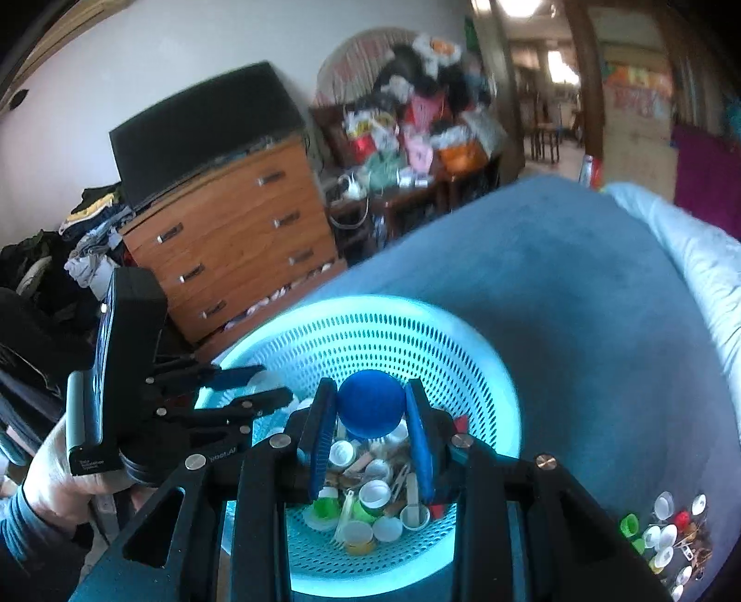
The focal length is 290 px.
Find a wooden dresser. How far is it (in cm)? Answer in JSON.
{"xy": [243, 233], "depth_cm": 99.4}
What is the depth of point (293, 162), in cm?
97.5
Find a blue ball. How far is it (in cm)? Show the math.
Location: (371, 400)
Edges: (371, 369), (371, 438)
Span in pixels = 438 − 369 = 69 px
True span ≈ 3.0 cm
Depth = focal length × true span / span in pixels = 290 × 3.0 / 69 = 12.6 cm
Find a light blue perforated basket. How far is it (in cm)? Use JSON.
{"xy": [335, 337], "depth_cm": 40.1}
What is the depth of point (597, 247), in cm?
53.0
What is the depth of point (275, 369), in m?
0.379
